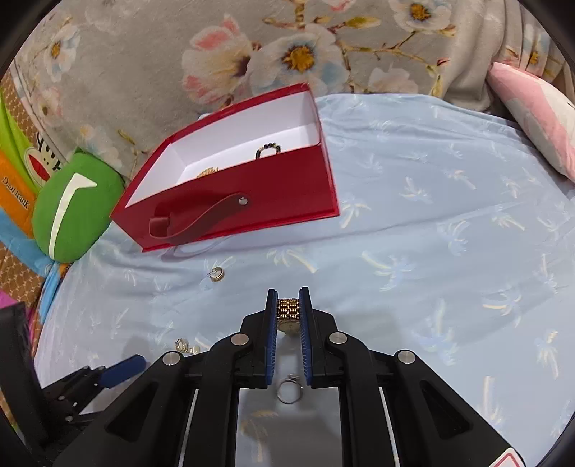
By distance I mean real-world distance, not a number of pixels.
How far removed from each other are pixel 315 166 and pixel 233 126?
0.286 meters

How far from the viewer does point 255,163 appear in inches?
7.79

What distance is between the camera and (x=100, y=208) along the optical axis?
0.453 meters

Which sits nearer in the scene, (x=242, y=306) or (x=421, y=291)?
(x=421, y=291)

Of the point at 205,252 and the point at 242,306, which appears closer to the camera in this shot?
the point at 242,306

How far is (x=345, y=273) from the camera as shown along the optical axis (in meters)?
0.195

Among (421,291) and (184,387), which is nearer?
(184,387)

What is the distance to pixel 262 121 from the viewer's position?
387 mm

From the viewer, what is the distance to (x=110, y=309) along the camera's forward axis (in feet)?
0.825

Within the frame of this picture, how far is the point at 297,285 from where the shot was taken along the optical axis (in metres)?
0.202

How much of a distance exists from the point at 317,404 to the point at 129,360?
17.5cm

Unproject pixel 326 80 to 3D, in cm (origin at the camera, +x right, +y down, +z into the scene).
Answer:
(8.3, -35.8, 39.7)

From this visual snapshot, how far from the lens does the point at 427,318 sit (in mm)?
144

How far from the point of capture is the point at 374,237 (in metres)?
0.213

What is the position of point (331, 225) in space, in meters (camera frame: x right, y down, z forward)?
(0.047, -0.017, 0.241)

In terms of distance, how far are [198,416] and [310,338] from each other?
0.050 m

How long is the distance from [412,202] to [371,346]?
0.562 ft

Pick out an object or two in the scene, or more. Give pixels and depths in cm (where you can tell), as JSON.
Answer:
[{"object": "red box", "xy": [233, 186], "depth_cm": 22.2}, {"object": "beaded ring", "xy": [267, 151]}, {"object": "light-blue sheet", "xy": [413, 222], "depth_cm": 21.1}, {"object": "gold link watch", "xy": [287, 312], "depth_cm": 12.0}]
